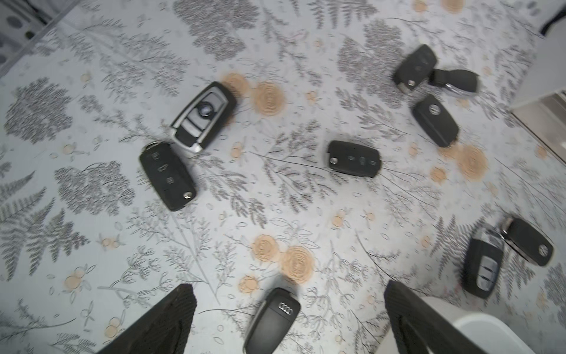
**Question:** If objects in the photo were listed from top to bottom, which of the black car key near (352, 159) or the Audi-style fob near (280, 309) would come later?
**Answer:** the Audi-style fob

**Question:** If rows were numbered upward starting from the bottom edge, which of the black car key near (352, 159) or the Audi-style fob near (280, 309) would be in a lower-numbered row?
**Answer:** the Audi-style fob

